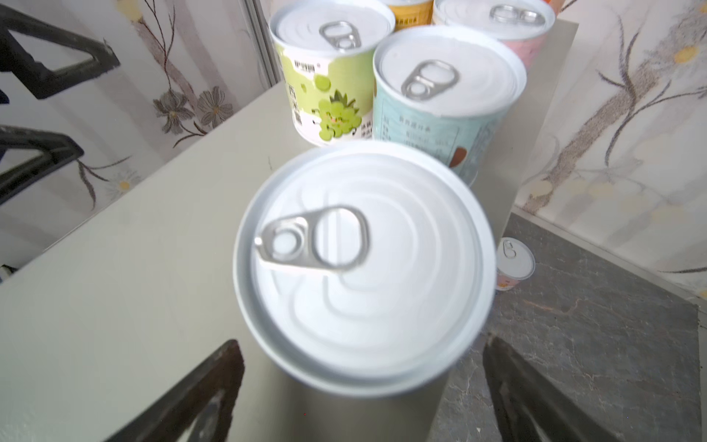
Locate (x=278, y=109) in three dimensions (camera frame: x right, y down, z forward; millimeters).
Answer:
(-69, -79, 205)

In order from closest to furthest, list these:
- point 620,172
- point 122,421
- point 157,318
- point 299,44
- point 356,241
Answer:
point 356,241 < point 122,421 < point 157,318 < point 299,44 < point 620,172

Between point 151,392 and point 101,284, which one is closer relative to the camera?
point 151,392

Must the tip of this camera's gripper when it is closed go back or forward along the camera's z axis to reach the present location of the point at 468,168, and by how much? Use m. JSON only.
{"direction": "forward", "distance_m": 0.044}

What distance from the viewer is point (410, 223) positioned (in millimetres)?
82

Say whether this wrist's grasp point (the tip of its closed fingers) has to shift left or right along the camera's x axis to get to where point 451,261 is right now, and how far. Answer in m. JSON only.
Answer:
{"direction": "right", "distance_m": 0.028}

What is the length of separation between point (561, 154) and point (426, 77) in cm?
50.6

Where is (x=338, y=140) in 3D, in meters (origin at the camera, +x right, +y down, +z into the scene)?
(-0.017, -0.048, 0.176)

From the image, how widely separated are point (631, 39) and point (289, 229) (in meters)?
0.523

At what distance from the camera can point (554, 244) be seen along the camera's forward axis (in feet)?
1.745

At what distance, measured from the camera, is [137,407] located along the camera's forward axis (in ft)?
0.339

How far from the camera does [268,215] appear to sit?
0.084m

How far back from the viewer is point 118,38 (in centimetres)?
49.2

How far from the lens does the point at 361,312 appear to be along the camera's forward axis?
69 mm

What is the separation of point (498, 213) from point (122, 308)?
20.9cm

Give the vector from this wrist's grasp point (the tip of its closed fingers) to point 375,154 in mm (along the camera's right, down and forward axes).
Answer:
(6, -71, 2)

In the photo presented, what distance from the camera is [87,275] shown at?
0.432 feet

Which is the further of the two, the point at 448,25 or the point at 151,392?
the point at 448,25

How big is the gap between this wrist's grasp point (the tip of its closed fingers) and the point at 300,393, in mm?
35

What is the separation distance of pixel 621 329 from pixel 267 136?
64.3cm

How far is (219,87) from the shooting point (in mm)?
697

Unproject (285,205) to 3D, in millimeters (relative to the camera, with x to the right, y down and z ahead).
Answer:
(-27, -2, 86)

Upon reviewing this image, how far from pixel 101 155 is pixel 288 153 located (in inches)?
25.53

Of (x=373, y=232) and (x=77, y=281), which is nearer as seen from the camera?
(x=373, y=232)

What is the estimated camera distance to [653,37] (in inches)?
12.98

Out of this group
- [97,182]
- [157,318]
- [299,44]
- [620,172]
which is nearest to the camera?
[157,318]

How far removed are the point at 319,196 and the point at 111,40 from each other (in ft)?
2.274
